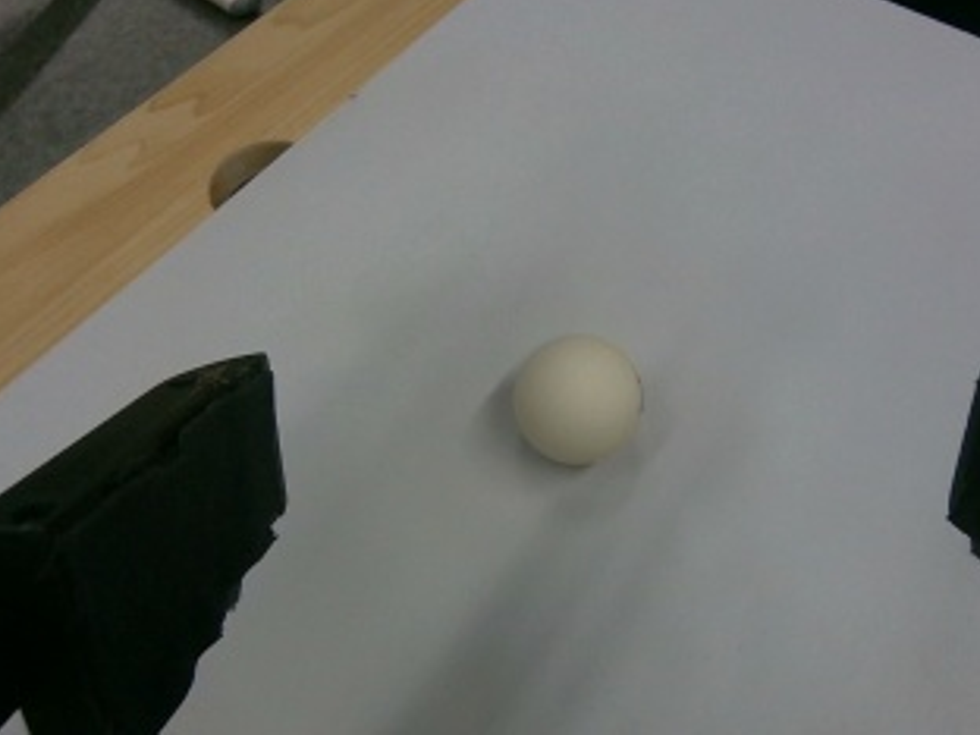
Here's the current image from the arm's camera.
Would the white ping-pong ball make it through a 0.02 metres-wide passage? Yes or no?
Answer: No
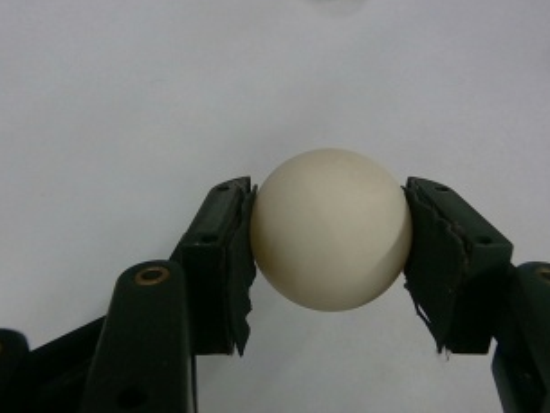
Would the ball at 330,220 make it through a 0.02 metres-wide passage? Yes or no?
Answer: No
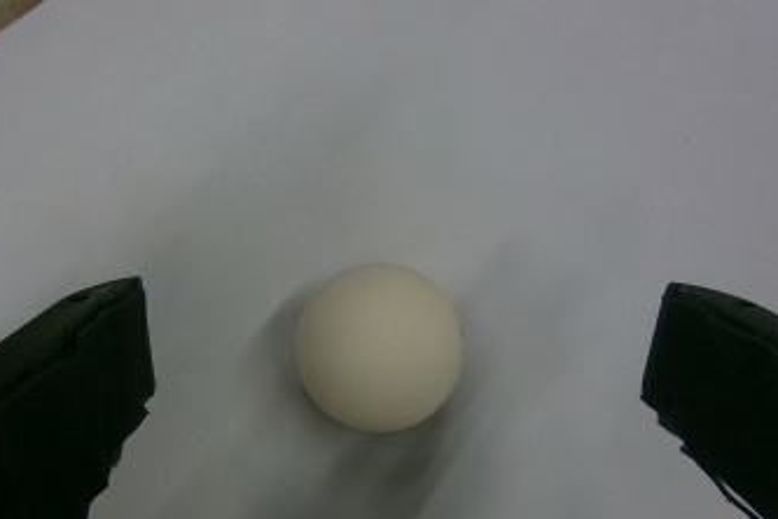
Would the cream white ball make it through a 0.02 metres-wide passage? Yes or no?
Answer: No
